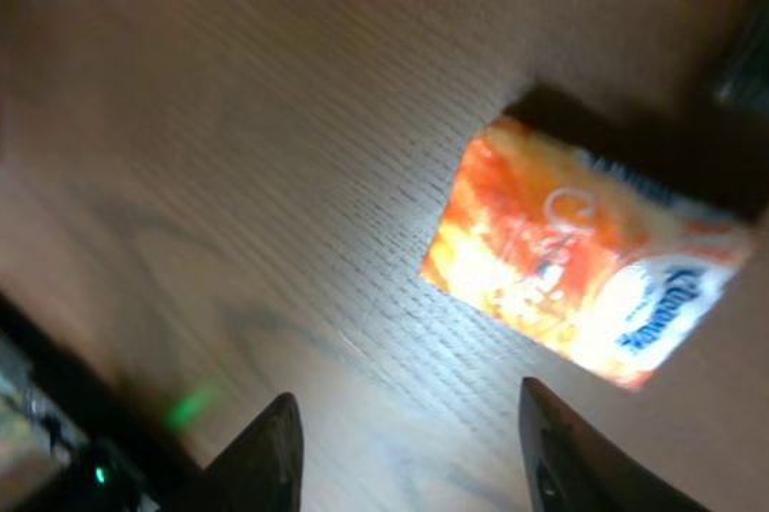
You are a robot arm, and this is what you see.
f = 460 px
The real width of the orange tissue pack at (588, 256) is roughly 71 millimetres.
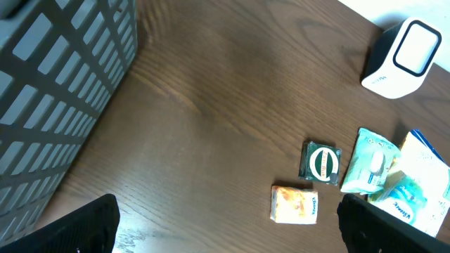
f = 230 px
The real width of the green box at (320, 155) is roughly 65 millimetres.
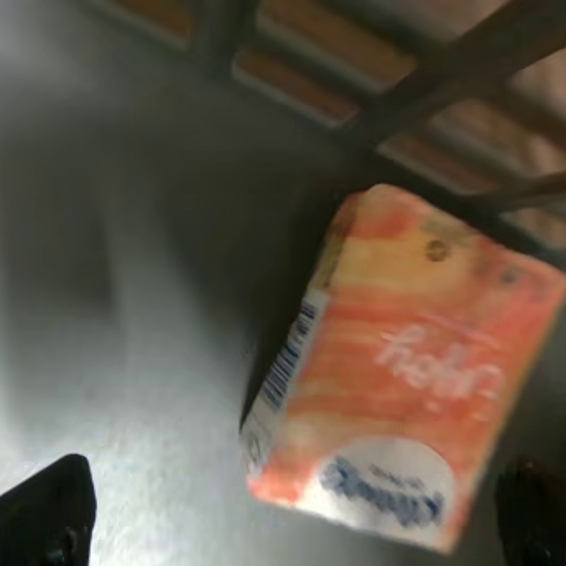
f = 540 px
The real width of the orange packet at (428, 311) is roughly 52 millimetres.
